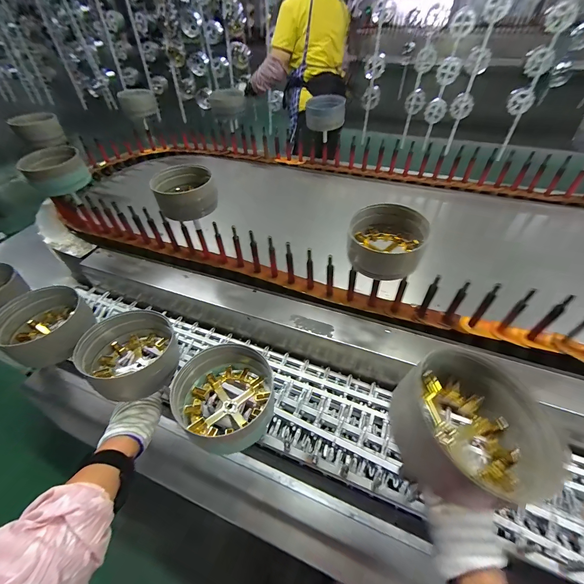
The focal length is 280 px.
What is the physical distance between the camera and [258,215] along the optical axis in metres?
1.490

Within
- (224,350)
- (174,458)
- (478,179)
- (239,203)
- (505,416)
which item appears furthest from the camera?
(239,203)

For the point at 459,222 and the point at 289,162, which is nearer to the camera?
the point at 459,222

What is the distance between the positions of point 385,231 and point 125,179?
1145 mm

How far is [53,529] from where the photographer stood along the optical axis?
29.5cm

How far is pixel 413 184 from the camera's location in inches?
40.82

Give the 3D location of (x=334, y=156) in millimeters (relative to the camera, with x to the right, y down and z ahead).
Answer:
(168, -535, 1115)

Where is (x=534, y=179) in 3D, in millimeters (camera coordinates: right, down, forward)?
(787, -364, 914)

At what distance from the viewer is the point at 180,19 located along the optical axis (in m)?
2.040

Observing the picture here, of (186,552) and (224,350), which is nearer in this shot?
(224,350)

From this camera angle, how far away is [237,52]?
2.107 m

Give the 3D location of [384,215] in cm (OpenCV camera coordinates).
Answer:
(17.3, -14.2, 52.6)

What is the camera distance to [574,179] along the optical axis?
2.873ft

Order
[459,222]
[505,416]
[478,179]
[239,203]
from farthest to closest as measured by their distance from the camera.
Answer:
[239,203] > [459,222] > [478,179] > [505,416]

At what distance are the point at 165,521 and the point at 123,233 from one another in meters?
1.013

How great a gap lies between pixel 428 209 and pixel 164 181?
0.908 metres

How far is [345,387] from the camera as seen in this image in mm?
662

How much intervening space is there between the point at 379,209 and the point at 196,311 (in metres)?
0.575

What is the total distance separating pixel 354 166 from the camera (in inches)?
43.34

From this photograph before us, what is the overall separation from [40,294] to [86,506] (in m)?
0.407

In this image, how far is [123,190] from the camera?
3.736 feet

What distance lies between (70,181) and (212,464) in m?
0.820
